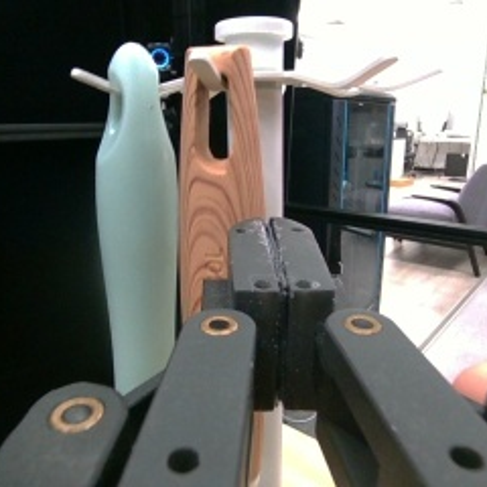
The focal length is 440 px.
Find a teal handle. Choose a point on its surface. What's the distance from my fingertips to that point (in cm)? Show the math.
Where the fingertips would meet: pixel (274, 268), depth ≈ 11.2 cm
Teal handle: pixel (134, 161), depth ≈ 12.8 cm
Ahead = object depth - fingertip depth = 12.8 - 11.2 = 1.6 cm
Right of the fingertips ≈ -3.9 cm
Down from the fingertips ≈ -3.0 cm
Straight-line distance = √(ahead² + right² + down²) = √(1.6² + (-3.9)² + (-3.0)²) = 5.2 cm
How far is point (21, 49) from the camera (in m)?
1.040
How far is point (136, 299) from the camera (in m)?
0.139
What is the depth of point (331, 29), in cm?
485.2
